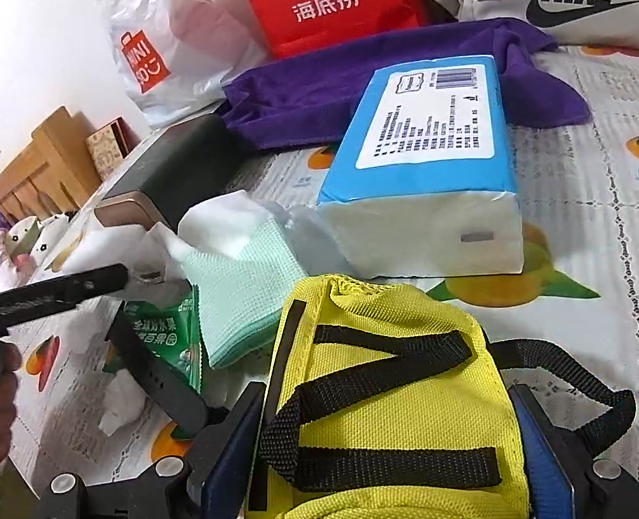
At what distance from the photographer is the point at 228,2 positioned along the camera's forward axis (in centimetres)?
58.3

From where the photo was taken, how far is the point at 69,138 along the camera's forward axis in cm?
90.2

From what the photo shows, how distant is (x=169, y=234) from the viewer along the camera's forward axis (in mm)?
219

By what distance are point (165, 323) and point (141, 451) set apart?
77 mm

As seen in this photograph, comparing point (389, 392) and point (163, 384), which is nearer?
point (389, 392)

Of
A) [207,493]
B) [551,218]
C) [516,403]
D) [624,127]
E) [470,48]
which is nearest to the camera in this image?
[207,493]

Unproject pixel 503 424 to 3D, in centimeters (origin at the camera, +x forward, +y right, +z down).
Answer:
(8.7, 4.7, 4.3)

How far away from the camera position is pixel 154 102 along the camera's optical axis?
58.3cm

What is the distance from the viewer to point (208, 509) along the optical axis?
64 millimetres

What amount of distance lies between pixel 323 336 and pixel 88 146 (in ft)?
3.653

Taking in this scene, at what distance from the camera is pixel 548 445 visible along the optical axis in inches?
2.74

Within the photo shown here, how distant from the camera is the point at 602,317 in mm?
138

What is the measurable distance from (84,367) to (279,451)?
24.6 cm

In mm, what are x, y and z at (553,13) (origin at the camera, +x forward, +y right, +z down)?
(322, 247, -289)

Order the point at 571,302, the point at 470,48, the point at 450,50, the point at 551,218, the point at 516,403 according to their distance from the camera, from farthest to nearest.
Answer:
the point at 450,50
the point at 470,48
the point at 551,218
the point at 571,302
the point at 516,403

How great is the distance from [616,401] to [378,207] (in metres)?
0.121

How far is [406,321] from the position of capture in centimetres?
12.6

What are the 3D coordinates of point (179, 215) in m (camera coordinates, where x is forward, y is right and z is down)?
(0.303, -0.114, -0.036)

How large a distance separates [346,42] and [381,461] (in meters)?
0.488

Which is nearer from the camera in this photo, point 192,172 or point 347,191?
point 347,191

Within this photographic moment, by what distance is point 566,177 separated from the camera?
0.669ft

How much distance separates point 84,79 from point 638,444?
1177mm

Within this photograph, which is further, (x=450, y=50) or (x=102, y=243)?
(x=450, y=50)
